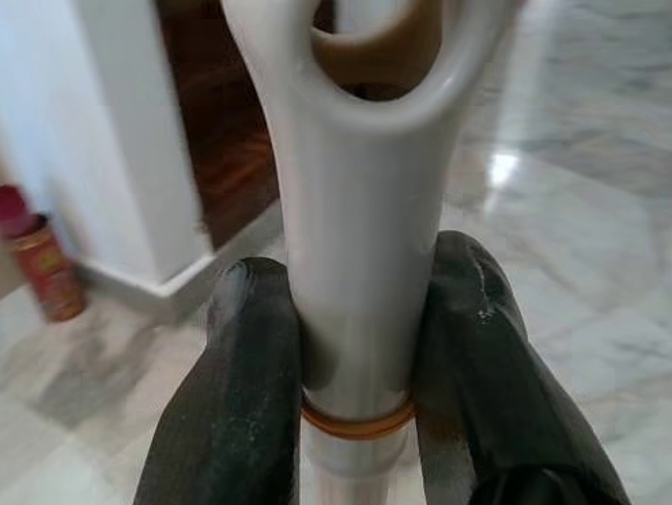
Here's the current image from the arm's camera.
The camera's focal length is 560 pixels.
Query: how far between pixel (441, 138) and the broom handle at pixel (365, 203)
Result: 11 mm
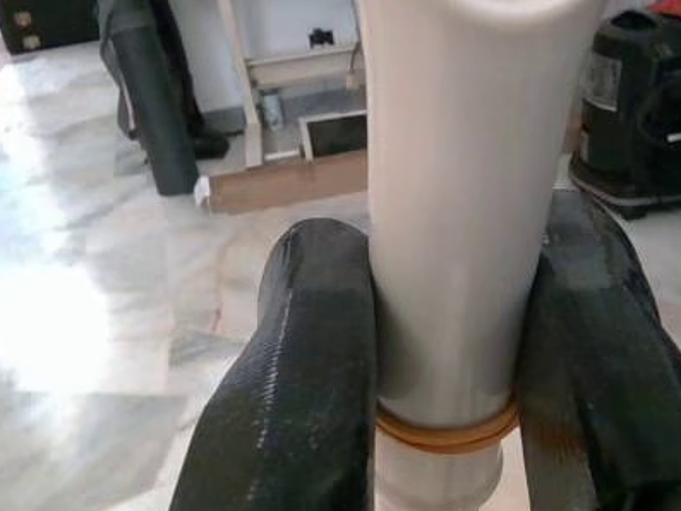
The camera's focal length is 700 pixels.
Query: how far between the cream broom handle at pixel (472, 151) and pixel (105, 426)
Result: 1254 mm
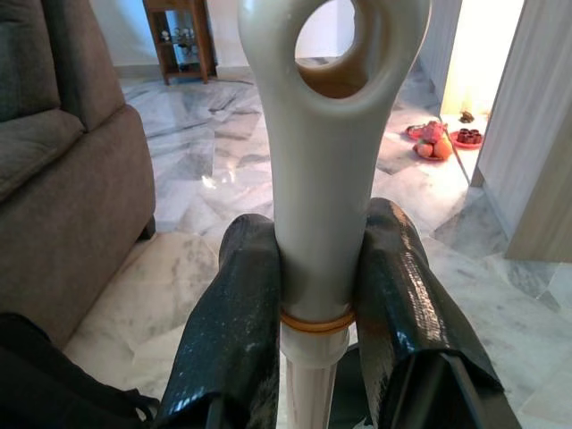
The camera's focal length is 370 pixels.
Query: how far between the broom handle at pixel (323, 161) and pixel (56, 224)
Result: 913 mm
